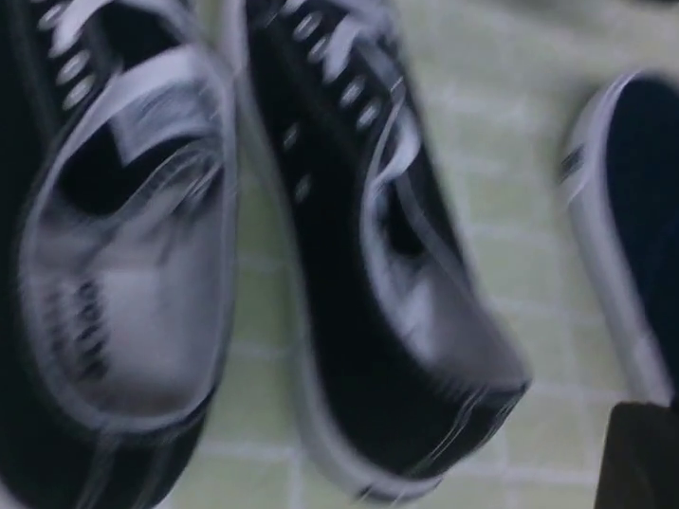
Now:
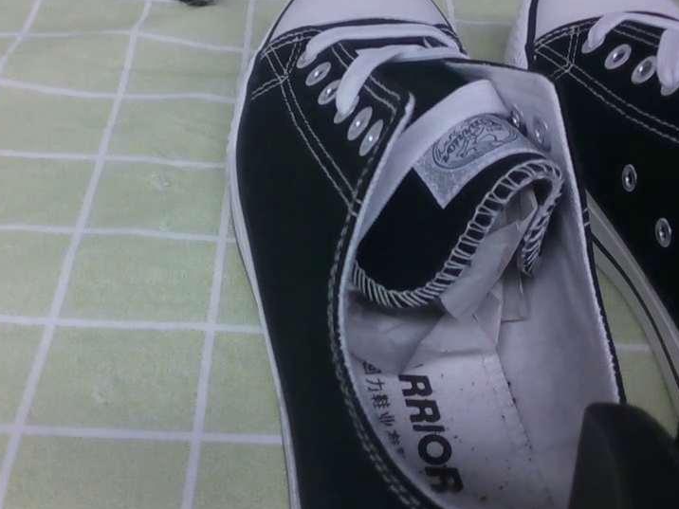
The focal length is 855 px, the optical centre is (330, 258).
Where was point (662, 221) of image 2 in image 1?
[307, 176]
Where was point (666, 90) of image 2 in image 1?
[327, 78]
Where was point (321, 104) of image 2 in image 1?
[41, 30]
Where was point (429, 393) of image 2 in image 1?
[93, 298]
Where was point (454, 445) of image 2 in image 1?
[106, 340]
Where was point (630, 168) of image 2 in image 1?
[294, 127]
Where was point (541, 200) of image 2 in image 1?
[204, 172]
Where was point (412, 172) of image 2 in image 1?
[111, 120]
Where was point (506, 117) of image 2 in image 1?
[194, 88]
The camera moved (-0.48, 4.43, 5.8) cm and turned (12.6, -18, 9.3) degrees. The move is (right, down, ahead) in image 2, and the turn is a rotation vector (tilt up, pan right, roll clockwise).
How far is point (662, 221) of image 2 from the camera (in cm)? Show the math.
In image 1: (307, 176)
Lens distortion: small
With the camera's turn undone = (307, 176) rotated by (-12.6, 18, -9.3) degrees = (585, 348)
Parallax in y = 348 - 221 = 127 px
Pixels from centre = 348 - 258 = 90 px
Depth = (focal length * move down - pixels from centre * move ahead) / parallax = (855 * 4.43 - 90 * 5.8) / 127 = (3787.65 - 522) / 127 = 3265.65 / 127 = 25.7 cm
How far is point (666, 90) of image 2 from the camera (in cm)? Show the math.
In image 1: (327, 78)
Lens distortion: small
With the camera's turn undone = (327, 78) rotated by (-12.6, 18, -9.3) degrees = (586, 246)
Parallax in y = 246 - 90 = 156 px
Pixels from centre = 246 - 258 = -12 px
Depth = (focal length * move down - pixels from centre * move ahead) / parallax = (855 * 4.43 - (-12) * 5.8) / 156 = (3787.65 - (-69.6)) / 156 = 3857.25 / 156 = 24.7 cm
